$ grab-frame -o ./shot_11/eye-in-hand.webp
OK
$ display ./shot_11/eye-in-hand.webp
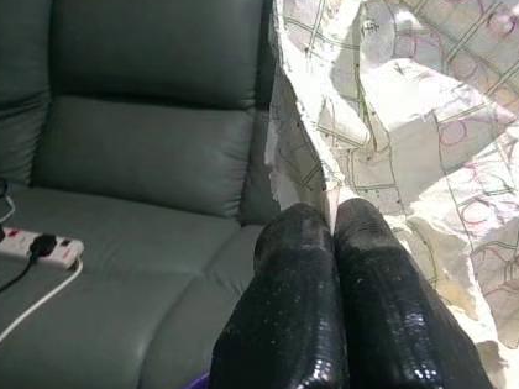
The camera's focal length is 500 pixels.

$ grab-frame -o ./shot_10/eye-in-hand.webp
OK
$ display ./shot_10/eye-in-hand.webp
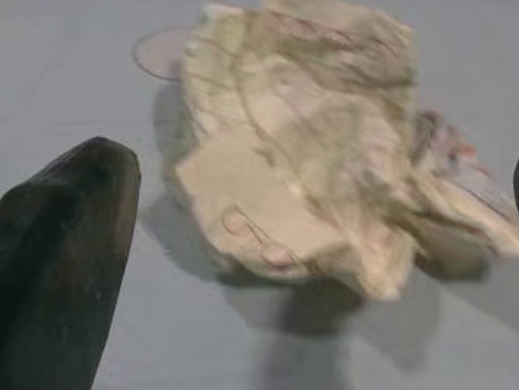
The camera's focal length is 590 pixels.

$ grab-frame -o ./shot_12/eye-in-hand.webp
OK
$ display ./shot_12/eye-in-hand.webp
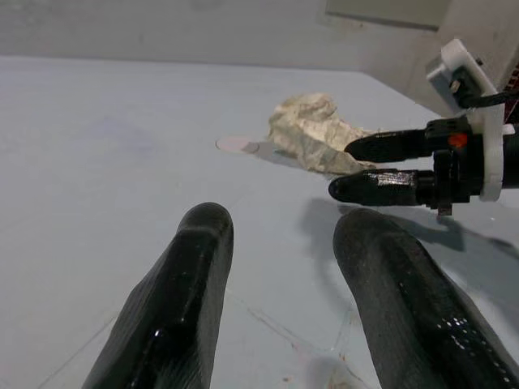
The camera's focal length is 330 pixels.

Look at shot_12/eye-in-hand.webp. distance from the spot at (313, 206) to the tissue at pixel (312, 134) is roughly 9.3 cm
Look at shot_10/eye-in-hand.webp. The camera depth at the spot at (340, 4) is 21.2 cm.
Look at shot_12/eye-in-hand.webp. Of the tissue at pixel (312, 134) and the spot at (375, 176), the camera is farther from the tissue at pixel (312, 134).
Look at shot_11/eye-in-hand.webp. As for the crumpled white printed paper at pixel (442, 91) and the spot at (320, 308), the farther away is the crumpled white printed paper at pixel (442, 91).
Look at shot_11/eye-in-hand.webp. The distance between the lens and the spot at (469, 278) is 12.8 cm.
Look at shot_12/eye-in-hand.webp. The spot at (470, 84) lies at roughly 21.3 cm from the camera.
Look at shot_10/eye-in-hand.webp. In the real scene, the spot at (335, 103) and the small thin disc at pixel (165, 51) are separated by 10.6 cm, point to point.
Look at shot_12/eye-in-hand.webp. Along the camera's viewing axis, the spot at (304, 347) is 16.9 cm out.
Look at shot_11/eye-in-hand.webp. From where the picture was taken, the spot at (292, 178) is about 12.6 cm away.
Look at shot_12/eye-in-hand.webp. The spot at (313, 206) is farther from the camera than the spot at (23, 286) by 9.8 cm.
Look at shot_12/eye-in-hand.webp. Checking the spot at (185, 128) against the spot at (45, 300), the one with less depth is the spot at (45, 300).
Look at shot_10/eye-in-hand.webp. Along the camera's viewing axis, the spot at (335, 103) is 21.0 cm out.
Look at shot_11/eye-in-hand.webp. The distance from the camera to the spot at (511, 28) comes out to 14.7 cm.
